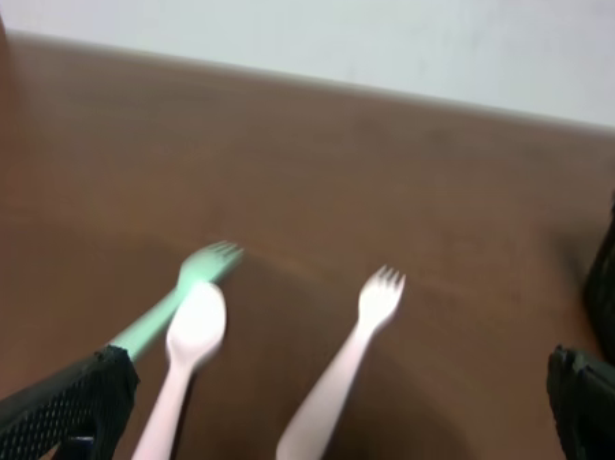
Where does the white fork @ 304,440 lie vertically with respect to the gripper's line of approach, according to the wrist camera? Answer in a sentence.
Jog 133 mm down.
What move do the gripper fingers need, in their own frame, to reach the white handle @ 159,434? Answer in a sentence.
Travel 88 mm to the left, 123 mm down and 78 mm forward.
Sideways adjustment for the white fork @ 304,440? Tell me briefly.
For the white fork @ 304,440: 17 mm to the left.
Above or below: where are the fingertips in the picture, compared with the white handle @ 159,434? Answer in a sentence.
The fingertips appear above the white handle @ 159,434 in the picture.
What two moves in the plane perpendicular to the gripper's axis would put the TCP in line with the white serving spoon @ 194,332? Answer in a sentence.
Aligning the claw with the white serving spoon @ 194,332 in the end effector's frame takes 85 mm to the left and 107 mm down.
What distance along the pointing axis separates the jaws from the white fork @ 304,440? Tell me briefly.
83 mm in the pointing direction.
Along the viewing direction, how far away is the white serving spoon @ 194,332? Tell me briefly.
Maybe 264 mm.
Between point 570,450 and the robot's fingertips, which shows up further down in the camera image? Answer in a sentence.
Point 570,450 is further down in the camera image.
